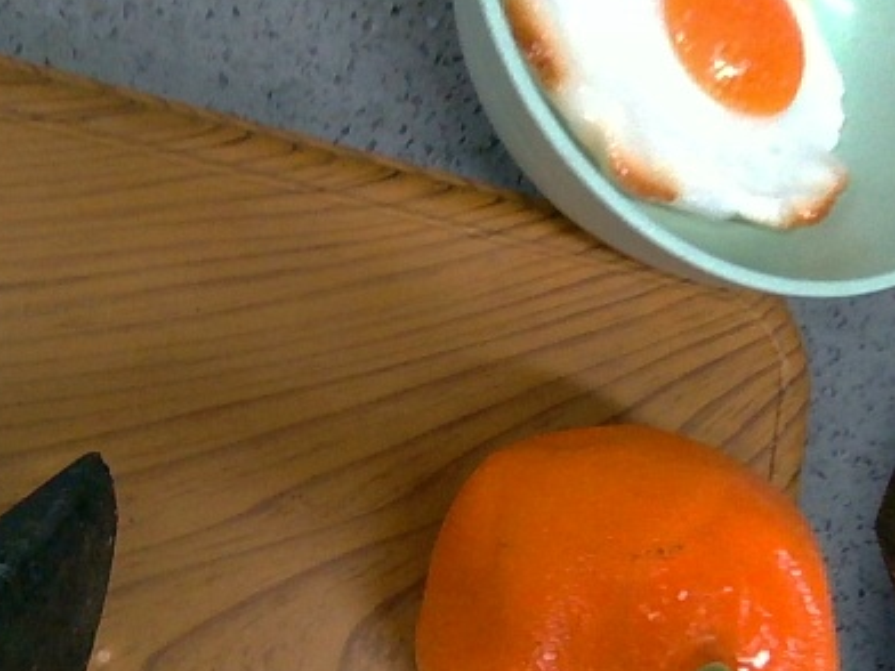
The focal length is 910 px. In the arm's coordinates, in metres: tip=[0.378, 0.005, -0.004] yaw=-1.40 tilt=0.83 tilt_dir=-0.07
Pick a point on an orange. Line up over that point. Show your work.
Orange: pixel (624, 637)
Where the gripper would land: (340, 529)
Gap right in the image ~ 0.032 m
Gap up in the image ~ -0.017 m
Image right, in the arm's axes = (cos(yaw), sin(yaw)) = (cos(-1.40), sin(-1.40)) = (0.170, -0.985)
Image up, in the arm's axes = (-sin(yaw), cos(yaw)) = (0.985, 0.170)
Move = gap right * image right + gap up * image up = 0.032 * (0.170, -0.985) + (-0.017) * (0.985, 0.170) = (-0.011, -0.034) m
New position = tip + move = (0.378, 0.005) + (-0.011, -0.034) = (0.367, -0.029) m
Length of the move = sqrt((-0.011)**2 + (-0.034)**2) = 0.036 m
Lined up already (within 0.02 m)? 0.036 >= 0.02, so no
